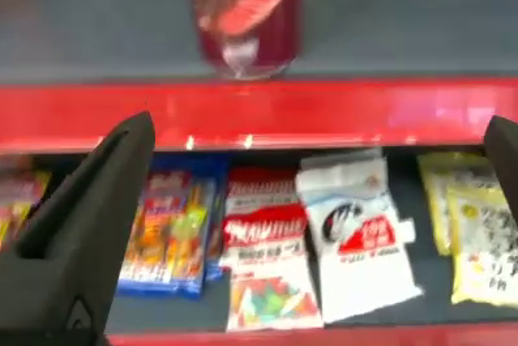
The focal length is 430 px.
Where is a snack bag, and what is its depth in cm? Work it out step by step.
Location: (367, 283)
Edge pixels: (334, 166), (373, 309)
Size in pixels = sqrt((373 - 334)^2 + (309 - 166)^2) = 148 px
Real size ≈ 21.4 cm
Depth = focal length * real size / size in pixels = 430 * 21.4 / 148 = 62.2 cm
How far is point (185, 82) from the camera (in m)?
0.261
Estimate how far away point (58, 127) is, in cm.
27.1
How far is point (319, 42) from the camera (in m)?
0.285
